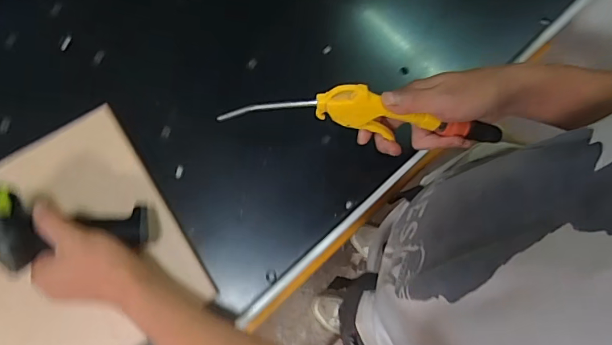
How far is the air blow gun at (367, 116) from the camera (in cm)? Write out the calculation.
Endpoints: (226, 112), (499, 141)
Actual size ≈ 28.2 cm
Size in the image = √((499 - 226)² + (141 - 112)²) = 275 px
Focal length ≈ 440 px
Distance = focal length × actual size / size in the image = 440 × 28.2 / 275 = 45.1 cm
